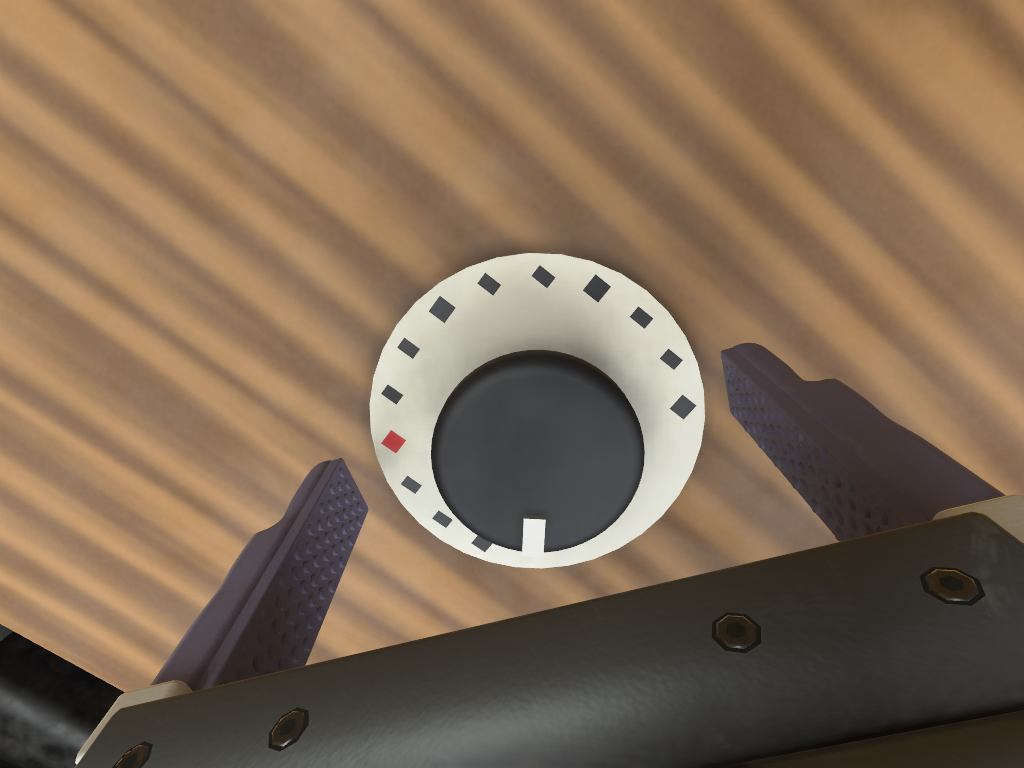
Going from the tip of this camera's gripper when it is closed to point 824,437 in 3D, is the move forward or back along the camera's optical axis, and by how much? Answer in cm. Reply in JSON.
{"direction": "back", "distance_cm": 5.6}

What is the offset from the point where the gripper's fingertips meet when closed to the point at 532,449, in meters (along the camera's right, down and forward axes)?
(0.000, 0.003, -0.009)

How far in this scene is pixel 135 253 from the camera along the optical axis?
0.547 feet

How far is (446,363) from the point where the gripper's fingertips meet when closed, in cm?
3.8

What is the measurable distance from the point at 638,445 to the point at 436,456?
2.18 inches

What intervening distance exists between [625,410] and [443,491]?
55 millimetres

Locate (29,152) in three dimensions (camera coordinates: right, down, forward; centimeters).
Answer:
(-14.6, -7.0, 15.9)

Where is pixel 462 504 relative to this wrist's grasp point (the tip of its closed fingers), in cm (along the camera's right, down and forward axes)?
(-2.0, 1.9, -0.4)

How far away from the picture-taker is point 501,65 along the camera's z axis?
14.9 cm

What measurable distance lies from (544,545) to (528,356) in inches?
2.19

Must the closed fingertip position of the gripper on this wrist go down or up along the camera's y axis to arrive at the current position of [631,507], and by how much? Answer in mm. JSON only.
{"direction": "down", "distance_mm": 28}

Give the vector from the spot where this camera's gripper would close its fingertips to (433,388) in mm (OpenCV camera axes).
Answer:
(-31, -13, 18)

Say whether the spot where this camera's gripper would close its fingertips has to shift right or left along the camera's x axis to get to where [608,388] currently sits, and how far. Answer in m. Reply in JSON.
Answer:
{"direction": "right", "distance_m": 0.020}

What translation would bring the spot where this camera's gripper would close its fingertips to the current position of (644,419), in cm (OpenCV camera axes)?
(3.7, -0.3, 1.9)

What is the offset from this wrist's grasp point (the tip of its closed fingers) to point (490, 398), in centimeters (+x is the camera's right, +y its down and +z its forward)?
(-1.2, -1.1, -1.3)

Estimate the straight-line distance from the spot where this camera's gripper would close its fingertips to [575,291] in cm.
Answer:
4.6

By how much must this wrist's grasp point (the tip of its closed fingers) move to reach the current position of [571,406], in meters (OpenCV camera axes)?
(0.010, -0.009, -0.013)

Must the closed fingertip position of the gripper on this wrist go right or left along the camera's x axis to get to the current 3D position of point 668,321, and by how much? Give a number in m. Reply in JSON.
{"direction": "right", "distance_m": 0.042}

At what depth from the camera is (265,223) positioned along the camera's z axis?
0.535 feet

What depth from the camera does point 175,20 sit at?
0.148 meters
